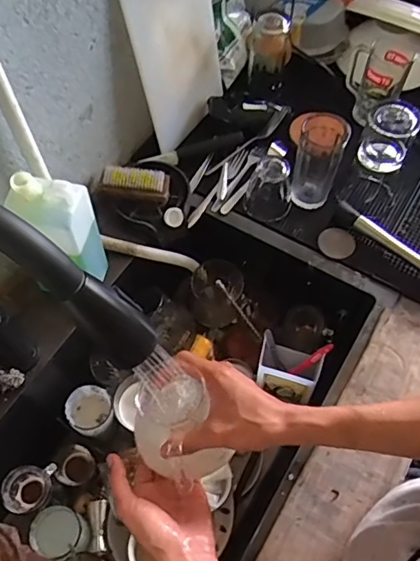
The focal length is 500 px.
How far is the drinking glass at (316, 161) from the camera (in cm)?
79.8
